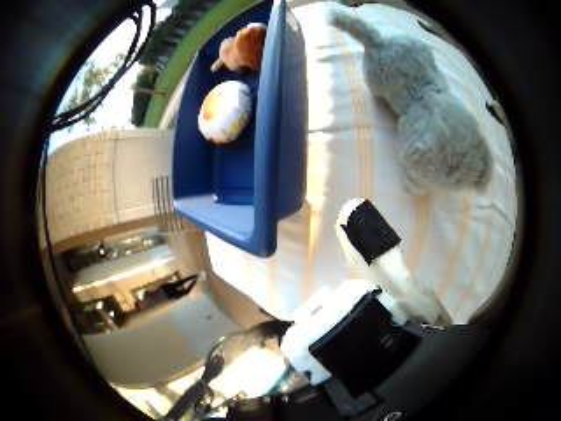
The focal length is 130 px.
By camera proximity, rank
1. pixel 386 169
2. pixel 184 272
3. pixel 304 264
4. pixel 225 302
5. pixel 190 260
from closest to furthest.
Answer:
pixel 386 169 → pixel 304 264 → pixel 225 302 → pixel 190 260 → pixel 184 272

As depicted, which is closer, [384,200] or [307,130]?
[384,200]

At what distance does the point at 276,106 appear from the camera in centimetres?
7.0

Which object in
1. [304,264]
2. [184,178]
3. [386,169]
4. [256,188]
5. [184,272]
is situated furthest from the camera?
[184,272]

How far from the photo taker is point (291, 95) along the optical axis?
0.332 feet

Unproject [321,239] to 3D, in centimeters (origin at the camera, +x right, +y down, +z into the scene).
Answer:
(5.3, 4.0, 16.3)

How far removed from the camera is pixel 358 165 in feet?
0.413

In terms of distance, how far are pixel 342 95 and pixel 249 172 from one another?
171 millimetres

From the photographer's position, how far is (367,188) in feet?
0.408

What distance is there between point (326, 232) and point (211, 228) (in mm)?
132

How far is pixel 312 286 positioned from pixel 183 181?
28.9 cm

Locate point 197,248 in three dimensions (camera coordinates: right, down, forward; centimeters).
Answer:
(-182.4, 89.6, 257.4)

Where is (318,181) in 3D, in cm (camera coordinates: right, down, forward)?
(4.6, -3.1, 15.5)

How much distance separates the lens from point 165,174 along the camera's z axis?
37.68 inches

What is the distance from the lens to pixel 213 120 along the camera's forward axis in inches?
6.03

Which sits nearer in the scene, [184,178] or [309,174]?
[309,174]

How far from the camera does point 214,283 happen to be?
2411 millimetres

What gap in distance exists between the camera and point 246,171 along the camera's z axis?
21.2cm

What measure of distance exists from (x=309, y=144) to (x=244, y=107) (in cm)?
10.5

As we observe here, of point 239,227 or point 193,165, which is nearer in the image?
point 239,227

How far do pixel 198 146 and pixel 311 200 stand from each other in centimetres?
23.8

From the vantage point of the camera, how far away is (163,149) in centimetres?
90.8

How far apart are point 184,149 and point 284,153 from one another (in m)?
0.219
